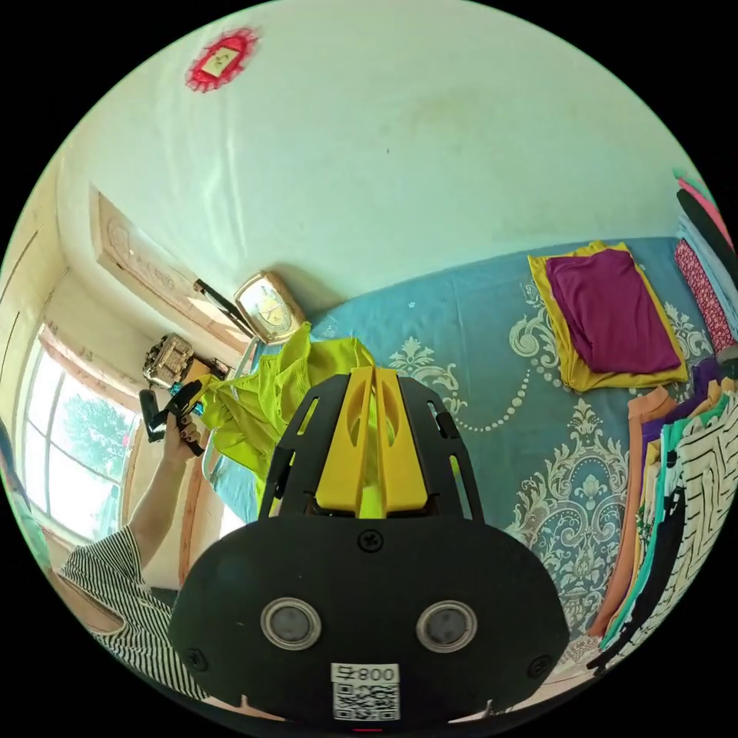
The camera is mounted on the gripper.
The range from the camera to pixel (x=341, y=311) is 765 mm.
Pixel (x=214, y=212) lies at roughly 498 mm from the camera.
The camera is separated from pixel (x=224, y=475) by 742 mm.
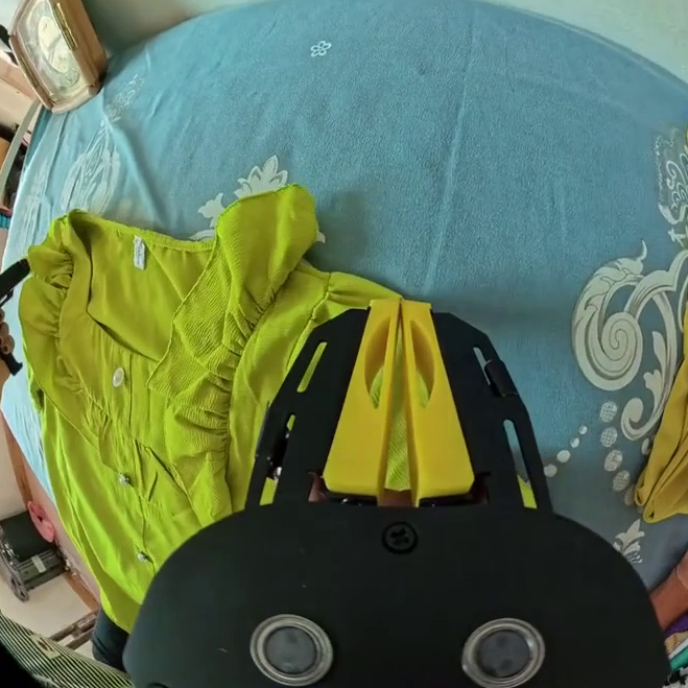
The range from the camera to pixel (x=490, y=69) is 134 mm.
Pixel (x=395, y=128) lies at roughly 160 mm from the camera.
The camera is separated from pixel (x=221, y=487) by 201 mm.
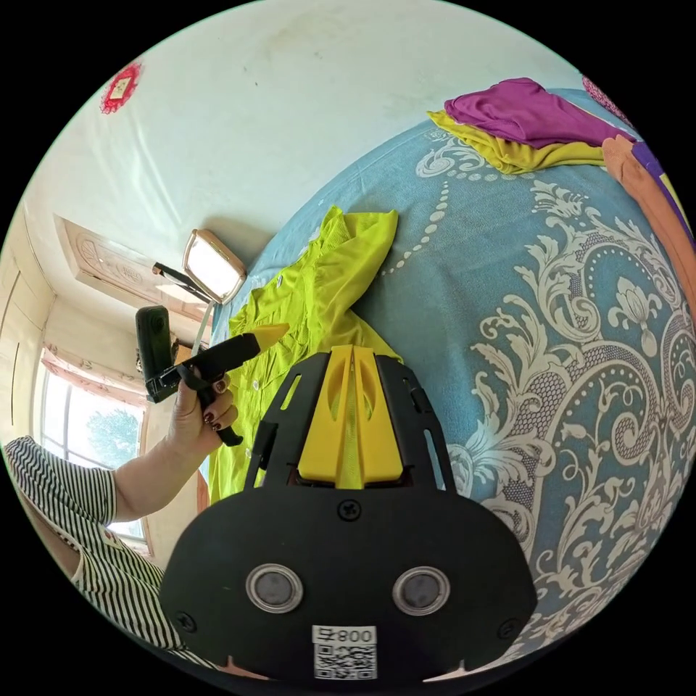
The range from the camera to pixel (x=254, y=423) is 296 mm.
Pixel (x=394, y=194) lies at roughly 237 mm from the camera.
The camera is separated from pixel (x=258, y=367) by 352 mm.
